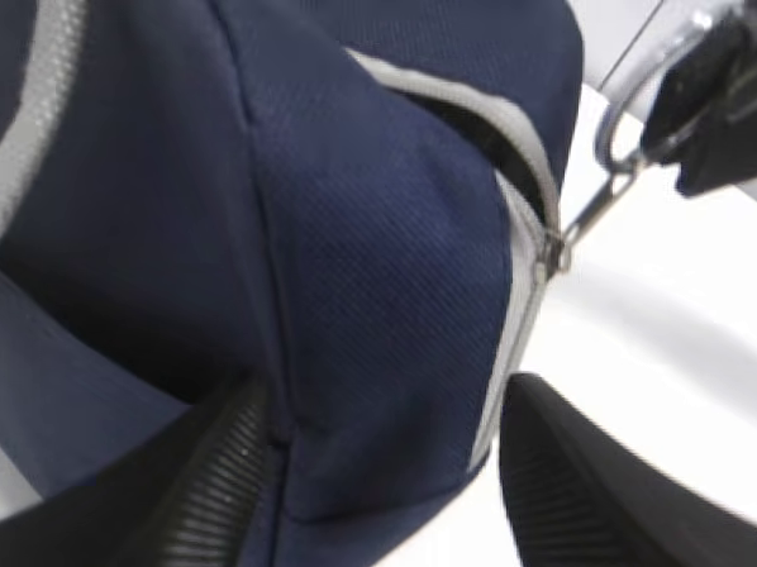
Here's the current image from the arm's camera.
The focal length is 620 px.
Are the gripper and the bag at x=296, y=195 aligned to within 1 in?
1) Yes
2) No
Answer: 2)
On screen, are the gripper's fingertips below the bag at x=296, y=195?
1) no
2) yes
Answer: 2)
